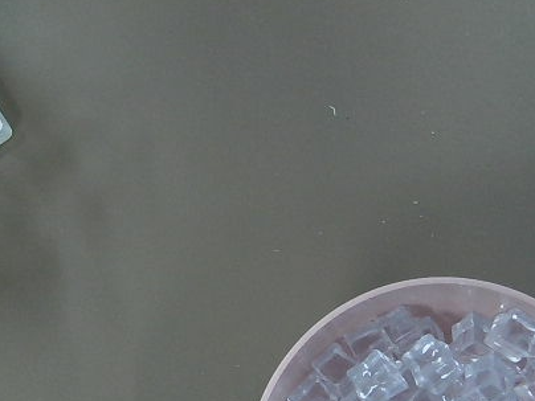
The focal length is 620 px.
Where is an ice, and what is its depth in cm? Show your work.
Location: (514, 335)
Opposite edges: (503, 356), (528, 315)
Apparent size = sqrt((528 - 503)^2 + (356 - 315)^2) = 48 px
Actual size ≈ 2.7 cm
Distance = focal length * actual size / apparent size = 620 * 2.7 / 48 = 34.9 cm
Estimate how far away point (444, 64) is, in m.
0.42
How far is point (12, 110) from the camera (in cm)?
43.3
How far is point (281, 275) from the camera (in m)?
0.41
